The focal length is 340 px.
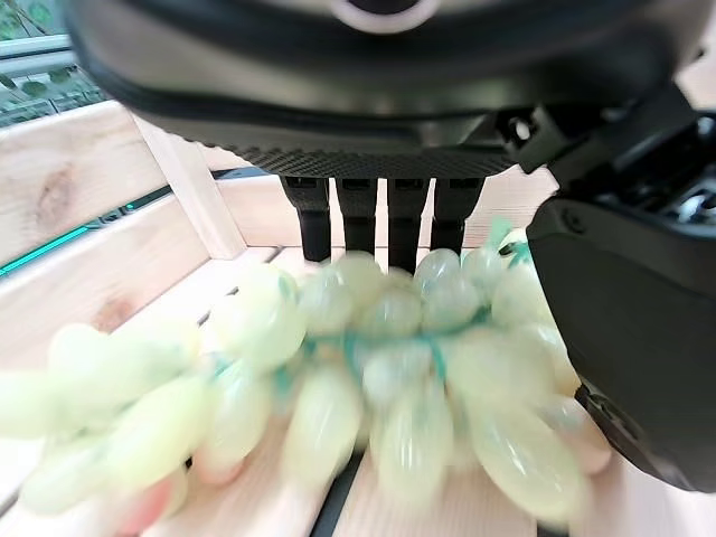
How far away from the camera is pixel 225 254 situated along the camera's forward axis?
0.310 meters

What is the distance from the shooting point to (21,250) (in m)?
0.206

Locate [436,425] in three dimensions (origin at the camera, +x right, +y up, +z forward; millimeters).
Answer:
(16, -39, 92)

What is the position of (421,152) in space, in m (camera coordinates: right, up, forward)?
(0.009, 0.025, 0.066)

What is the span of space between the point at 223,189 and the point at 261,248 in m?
0.059

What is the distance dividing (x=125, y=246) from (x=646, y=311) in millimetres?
311

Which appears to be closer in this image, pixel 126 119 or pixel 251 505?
pixel 251 505

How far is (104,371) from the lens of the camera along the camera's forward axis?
10.0cm

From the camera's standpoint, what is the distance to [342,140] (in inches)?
2.27

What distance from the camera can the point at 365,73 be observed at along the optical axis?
0.147ft

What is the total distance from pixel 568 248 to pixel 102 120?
0.315 m

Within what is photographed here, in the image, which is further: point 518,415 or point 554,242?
point 518,415

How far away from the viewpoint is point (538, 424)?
0.279ft

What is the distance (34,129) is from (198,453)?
0.796 feet

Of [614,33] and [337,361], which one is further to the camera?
[337,361]

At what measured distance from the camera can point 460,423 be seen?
0.310ft

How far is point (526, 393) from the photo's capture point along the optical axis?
0.298ft
